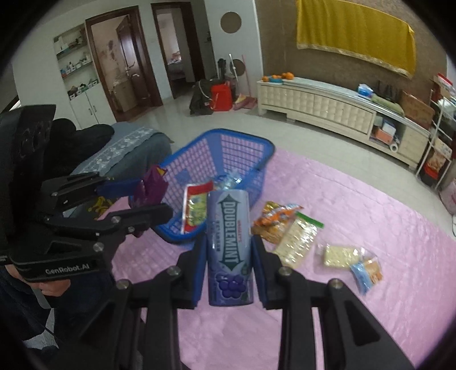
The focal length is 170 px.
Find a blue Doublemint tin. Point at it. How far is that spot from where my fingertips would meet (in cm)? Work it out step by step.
Where the fingertips would meet: pixel (230, 241), depth ~ 12.9 cm
Blue Doublemint tin: pixel (229, 242), depth ~ 10.3 cm
Ahead = object depth - fingertip depth = 10.3 - 12.9 = -2.6 cm
Right of the fingertips ~ -0.1 cm
Down from the fingertips ~ -0.7 cm
Total distance = sqrt(ahead**2 + right**2 + down**2) = sqrt((-2.6)**2 + (-0.1)**2 + (-0.7)**2) = 2.7 cm
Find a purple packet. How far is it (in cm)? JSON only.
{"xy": [152, 185], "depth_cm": 12.3}
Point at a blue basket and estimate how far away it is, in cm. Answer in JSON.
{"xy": [242, 142], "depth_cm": 36.0}
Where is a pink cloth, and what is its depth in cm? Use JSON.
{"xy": [370, 227], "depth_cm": 28.7}
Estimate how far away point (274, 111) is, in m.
1.670
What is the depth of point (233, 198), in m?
0.112
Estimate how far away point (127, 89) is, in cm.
256.5
